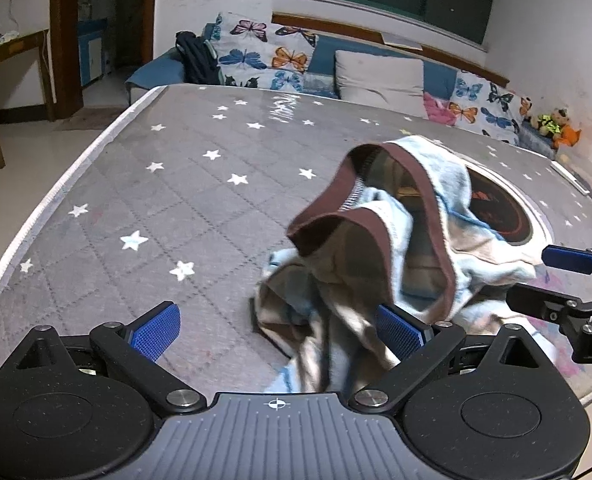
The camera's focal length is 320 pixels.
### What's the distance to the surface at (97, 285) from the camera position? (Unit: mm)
214 mm

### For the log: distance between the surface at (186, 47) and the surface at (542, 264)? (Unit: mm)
1532 mm

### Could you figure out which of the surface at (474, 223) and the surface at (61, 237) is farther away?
the surface at (61, 237)

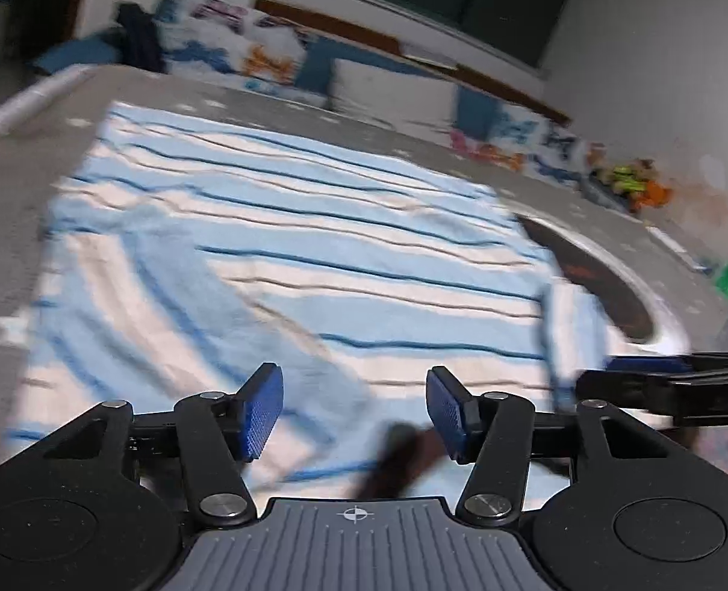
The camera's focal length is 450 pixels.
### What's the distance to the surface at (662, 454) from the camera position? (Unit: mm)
71 mm

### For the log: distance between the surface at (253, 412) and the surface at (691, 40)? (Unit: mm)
2848 mm

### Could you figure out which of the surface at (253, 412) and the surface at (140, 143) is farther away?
the surface at (140, 143)

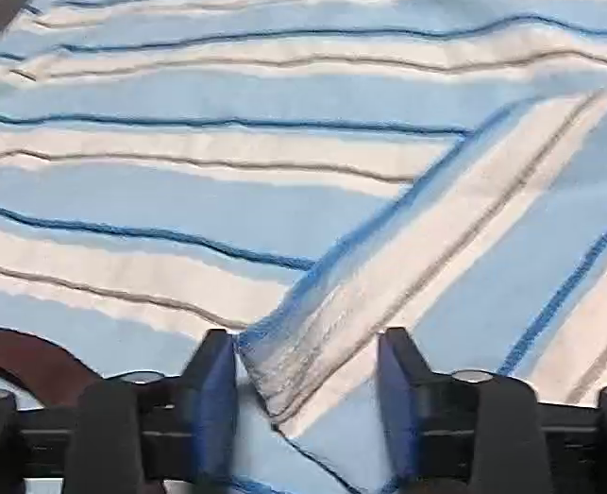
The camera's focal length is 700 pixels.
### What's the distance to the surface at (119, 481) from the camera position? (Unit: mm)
72 mm

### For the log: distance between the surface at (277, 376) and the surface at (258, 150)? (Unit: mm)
103 mm

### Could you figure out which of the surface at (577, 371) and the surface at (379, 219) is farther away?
the surface at (379, 219)

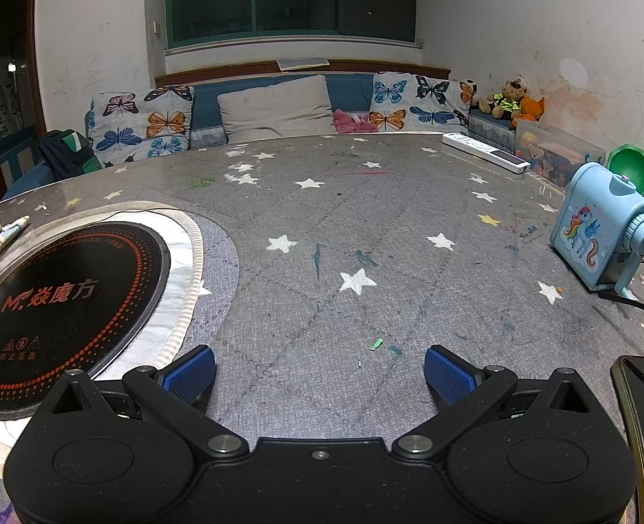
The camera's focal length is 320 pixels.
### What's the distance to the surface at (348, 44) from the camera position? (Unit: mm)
2109 mm

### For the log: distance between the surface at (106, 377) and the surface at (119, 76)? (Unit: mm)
2049 mm

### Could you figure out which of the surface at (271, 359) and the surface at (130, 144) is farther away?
the surface at (130, 144)

